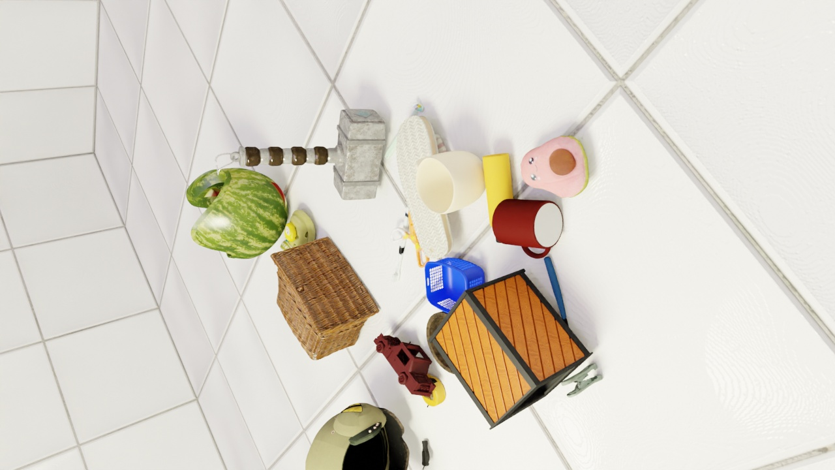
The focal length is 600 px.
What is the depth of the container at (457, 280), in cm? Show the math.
Edge pixels: (425, 281), (485, 281)
Physical size parallel to the image plane: about 11.1 cm
Size in pixels = 485 - 425 = 60 px
Depth = focal length * physical size / size in pixels = 600 * 11.1 / 60 = 111.0 cm
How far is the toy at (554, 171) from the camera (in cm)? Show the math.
Edge pixels: (520, 167), (588, 167)
Physical size parallel to the image plane: about 9.9 cm
Size in pixels = 588 - 520 = 68 px
Depth = focal length * physical size / size in pixels = 600 * 9.9 / 68 = 87.4 cm
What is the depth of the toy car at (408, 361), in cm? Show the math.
Edge pixels: (386, 335), (429, 396)
Physical size parallel to the image plane: about 15.8 cm
Size in pixels = sqrt((429 - 386)^2 + (396 - 335)^2) = 75 px
Depth = focal length * physical size / size in pixels = 600 * 15.8 / 75 = 126.4 cm
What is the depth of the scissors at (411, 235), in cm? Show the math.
Edge pixels: (405, 213), (426, 263)
Physical size parallel to the image plane: about 10.9 cm
Size in pixels = sqrt((426 - 405)^2 + (263 - 213)^2) = 54 px
Depth = focal length * physical size / size in pixels = 600 * 10.9 / 54 = 121.1 cm
